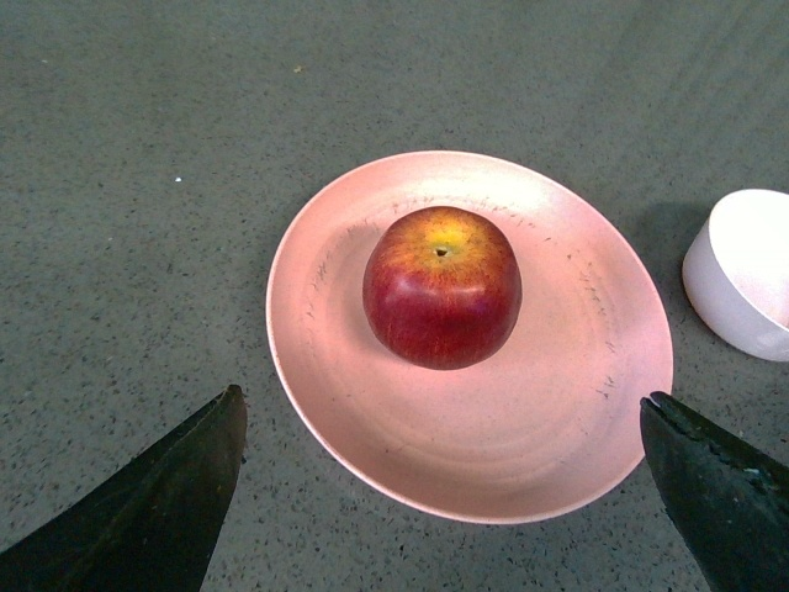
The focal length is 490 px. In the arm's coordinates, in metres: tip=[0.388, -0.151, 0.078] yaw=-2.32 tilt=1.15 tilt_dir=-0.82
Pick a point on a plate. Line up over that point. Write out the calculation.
Plate: at (543, 418)
Spot straight below the gripper: (358, 540)
Gap right in the image ≈ 0.093 m
Gap up in the image ≈ 0.060 m
Image right, in the arm's axes = (cos(yaw), sin(yaw)) = (cos(-2.32), sin(-2.32)) = (-0.681, -0.732)
Image up, in the arm's axes = (-sin(yaw), cos(yaw)) = (0.732, -0.681)
Move = gap right * image right + gap up * image up = 0.093 * (-0.681, -0.732) + 0.060 * (0.732, -0.681) = (-0.019, -0.109) m
Target = tip + move = (0.388, -0.151) + (-0.019, -0.109) = (0.369, -0.260) m
Length of the move = sqrt((-0.019)^2 + (-0.109)^2) = 0.111 m
Lined up before moving (within 0.02 m)? 0.111 >= 0.02, so no
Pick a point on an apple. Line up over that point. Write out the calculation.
Apple: at (440, 305)
Spot straight below the gripper: (358, 540)
Gap right in the image ≈ 0.023 m
Gap up in the image ≈ 0.082 m
Image right, in the arm's axes = (cos(yaw), sin(yaw)) = (cos(-2.32), sin(-2.32)) = (-0.681, -0.732)
Image up, in the arm's axes = (-sin(yaw), cos(yaw)) = (0.732, -0.681)
Move = gap right * image right + gap up * image up = 0.023 * (-0.681, -0.732) + 0.082 * (0.732, -0.681) = (0.044, -0.073) m
Target = tip + move = (0.388, -0.151) + (0.044, -0.073) = (0.432, -0.224) m
Length of the move = sqrt(0.044^2 + (-0.073)^2) = 0.085 m
Lined up before moving (within 0.02 m)? 0.085 >= 0.02, so no
